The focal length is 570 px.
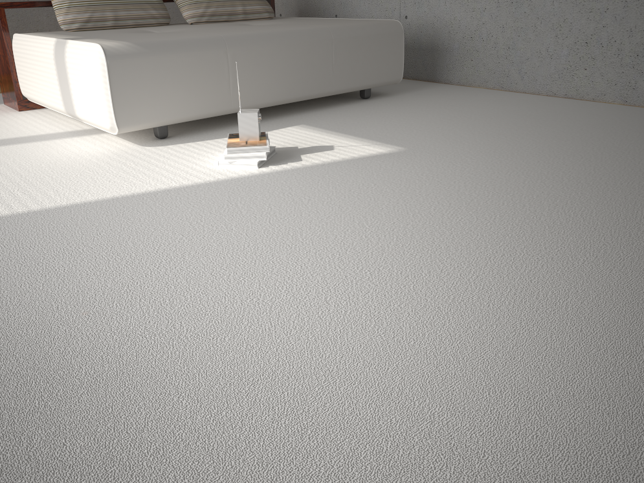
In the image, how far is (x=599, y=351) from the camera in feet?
4.01

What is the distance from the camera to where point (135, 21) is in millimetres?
3892

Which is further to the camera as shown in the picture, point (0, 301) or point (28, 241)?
point (28, 241)

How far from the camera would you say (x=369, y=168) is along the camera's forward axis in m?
2.45

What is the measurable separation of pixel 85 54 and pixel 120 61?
0.23 meters

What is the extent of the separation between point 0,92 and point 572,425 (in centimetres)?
507

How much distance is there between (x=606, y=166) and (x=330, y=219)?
1.27m

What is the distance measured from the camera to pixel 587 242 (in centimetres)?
171

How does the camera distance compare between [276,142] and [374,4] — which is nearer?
[276,142]

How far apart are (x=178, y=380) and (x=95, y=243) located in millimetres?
810

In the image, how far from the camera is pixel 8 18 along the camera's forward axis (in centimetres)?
570

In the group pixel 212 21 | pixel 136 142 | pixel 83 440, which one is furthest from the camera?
pixel 212 21

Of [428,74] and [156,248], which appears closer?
[156,248]

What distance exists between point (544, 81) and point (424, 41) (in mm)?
1092

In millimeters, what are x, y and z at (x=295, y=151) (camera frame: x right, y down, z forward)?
(-128, -433, 2736)

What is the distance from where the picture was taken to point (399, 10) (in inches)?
182

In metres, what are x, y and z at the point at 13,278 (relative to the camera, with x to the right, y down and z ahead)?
(-0.86, 0.10, 1.60)

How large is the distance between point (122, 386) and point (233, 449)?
0.99 ft

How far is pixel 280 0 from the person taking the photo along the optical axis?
572cm

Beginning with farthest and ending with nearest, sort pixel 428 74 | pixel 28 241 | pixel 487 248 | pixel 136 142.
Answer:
pixel 428 74
pixel 136 142
pixel 28 241
pixel 487 248

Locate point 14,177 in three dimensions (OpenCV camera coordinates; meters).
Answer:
(-1.34, -0.28, 2.47)

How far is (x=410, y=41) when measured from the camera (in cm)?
465

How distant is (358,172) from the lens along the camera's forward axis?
2.41 metres
